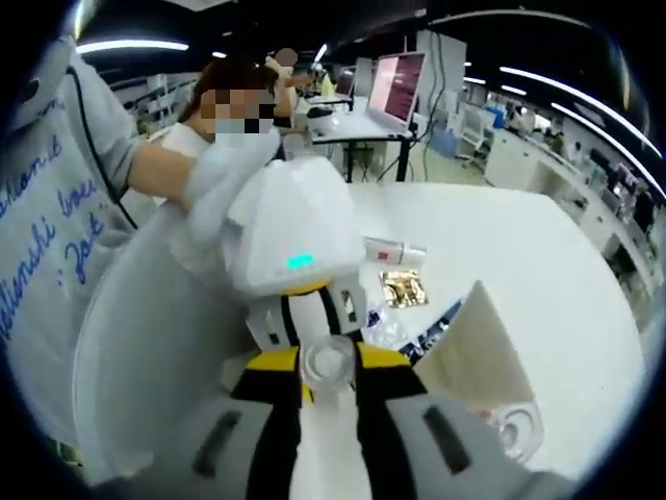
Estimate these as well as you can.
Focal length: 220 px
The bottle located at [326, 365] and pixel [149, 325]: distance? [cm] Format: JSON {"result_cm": 20.3}
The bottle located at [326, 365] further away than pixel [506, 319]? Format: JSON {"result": false}
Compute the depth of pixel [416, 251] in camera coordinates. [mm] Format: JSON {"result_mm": 327}
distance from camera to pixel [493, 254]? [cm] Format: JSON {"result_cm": 35.3}
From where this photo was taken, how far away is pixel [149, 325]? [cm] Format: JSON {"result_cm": 16.3}
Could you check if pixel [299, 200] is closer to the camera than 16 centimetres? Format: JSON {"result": true}
